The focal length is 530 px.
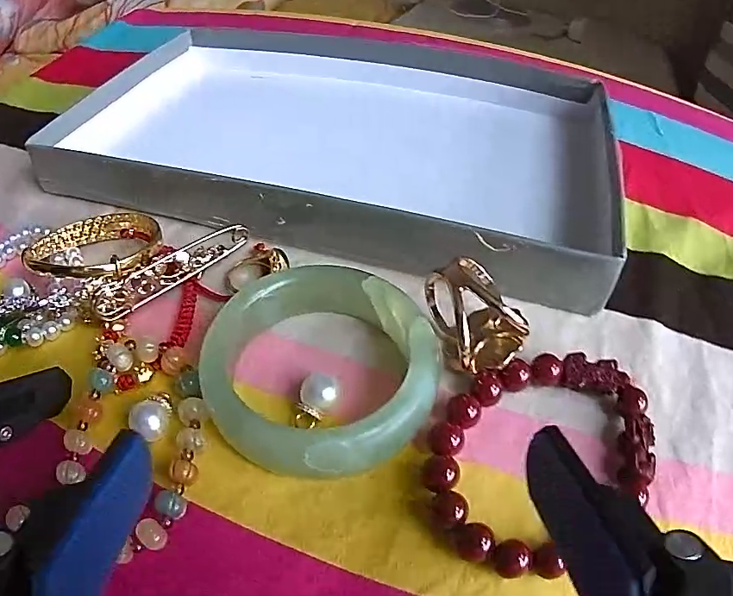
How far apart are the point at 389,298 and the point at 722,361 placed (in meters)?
0.144

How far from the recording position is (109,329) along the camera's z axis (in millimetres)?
187

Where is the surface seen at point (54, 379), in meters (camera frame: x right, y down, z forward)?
(-0.106, 0.028, 0.158)

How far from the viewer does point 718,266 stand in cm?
22.4

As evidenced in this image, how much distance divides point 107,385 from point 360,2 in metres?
0.988

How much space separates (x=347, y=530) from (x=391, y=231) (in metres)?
0.110

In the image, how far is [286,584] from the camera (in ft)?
0.437

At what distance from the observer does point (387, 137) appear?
28.5cm

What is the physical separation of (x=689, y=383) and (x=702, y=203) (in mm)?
137

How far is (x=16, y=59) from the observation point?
0.898 metres

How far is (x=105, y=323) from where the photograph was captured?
0.188m

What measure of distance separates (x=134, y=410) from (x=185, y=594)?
62 millimetres

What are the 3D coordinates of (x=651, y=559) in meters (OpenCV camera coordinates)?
(0.046, 0.041, 0.068)

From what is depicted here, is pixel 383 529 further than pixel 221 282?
No

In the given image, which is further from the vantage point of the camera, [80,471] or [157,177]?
[157,177]

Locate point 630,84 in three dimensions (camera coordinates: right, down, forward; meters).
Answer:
(0.215, -0.171, 0.367)

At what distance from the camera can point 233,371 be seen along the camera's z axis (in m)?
0.176

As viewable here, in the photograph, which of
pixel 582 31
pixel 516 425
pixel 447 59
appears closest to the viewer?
pixel 516 425

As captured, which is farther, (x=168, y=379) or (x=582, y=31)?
(x=582, y=31)

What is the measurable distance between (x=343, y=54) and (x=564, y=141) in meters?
0.154

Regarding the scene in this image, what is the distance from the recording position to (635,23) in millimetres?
886

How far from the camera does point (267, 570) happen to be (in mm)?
136

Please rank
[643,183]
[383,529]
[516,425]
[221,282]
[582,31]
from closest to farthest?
[383,529] < [516,425] < [221,282] < [643,183] < [582,31]
